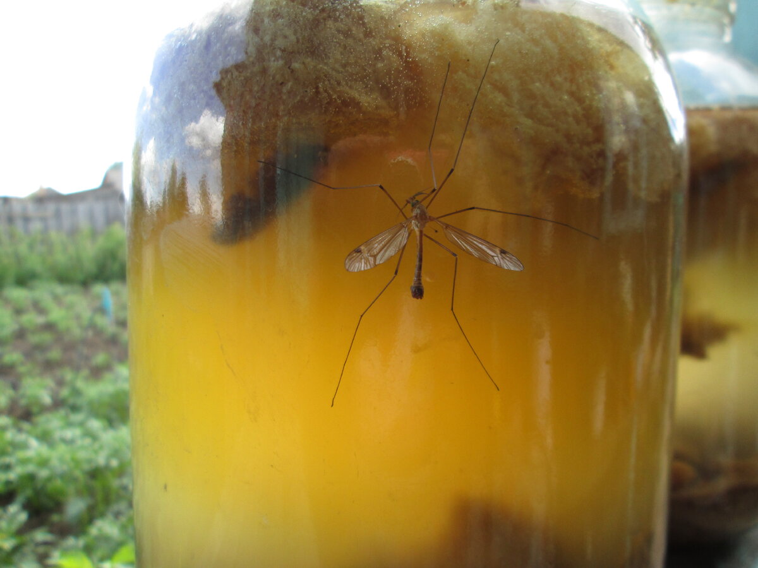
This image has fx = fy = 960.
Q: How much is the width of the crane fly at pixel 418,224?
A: 2.2 in
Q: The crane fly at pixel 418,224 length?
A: 3.1 in
